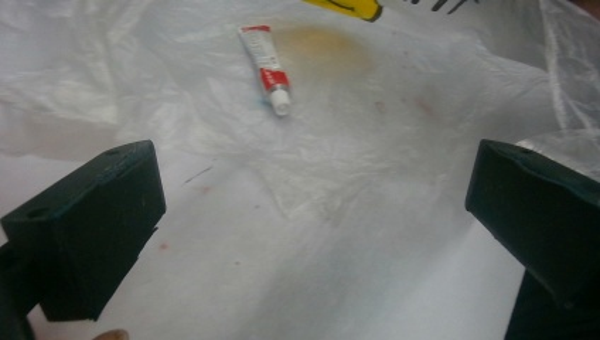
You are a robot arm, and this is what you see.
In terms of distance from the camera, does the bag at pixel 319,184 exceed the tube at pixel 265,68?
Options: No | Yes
No
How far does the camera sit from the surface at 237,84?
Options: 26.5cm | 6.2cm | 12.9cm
26.5cm
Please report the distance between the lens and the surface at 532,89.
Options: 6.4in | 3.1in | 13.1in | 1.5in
13.1in
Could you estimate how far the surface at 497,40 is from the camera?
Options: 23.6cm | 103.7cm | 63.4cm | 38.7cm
38.7cm
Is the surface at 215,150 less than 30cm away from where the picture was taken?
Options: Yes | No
Yes
